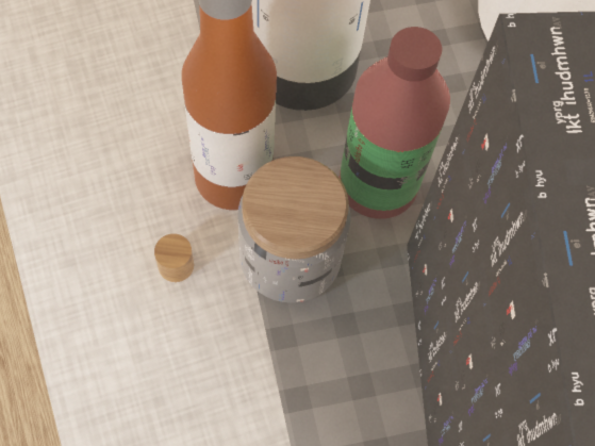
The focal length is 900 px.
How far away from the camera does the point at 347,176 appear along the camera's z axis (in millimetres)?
651

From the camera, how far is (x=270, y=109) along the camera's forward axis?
575mm

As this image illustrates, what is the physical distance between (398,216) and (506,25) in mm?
279

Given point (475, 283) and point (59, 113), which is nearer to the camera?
point (475, 283)

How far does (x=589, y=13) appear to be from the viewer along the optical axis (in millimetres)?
419

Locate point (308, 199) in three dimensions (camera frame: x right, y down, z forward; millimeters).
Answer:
(7, -15, 577)

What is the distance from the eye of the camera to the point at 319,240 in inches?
22.26

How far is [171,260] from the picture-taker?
0.627 metres

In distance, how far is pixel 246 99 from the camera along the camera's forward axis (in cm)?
54.4

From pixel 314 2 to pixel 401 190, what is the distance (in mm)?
144

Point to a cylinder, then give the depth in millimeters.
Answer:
[174,258], 628 millimeters

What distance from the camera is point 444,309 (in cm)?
54.9

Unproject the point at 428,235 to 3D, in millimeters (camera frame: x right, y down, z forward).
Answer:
(84, 8, 590)

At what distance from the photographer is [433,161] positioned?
0.700 m

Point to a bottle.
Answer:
(395,126)

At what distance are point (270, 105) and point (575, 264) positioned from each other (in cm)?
25.7

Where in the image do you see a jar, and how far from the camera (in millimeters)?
[293,229], 568 millimeters

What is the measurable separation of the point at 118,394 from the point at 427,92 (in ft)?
0.951
